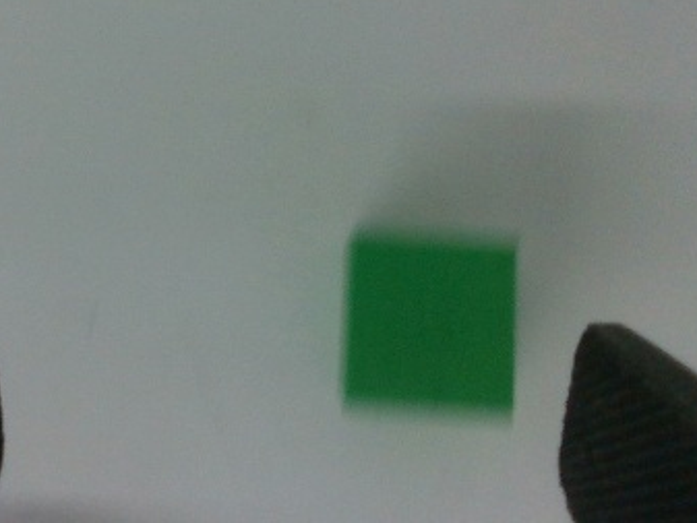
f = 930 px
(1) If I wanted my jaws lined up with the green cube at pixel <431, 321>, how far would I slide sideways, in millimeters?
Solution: 53 to the right
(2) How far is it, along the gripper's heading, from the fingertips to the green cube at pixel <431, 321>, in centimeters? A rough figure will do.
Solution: 14
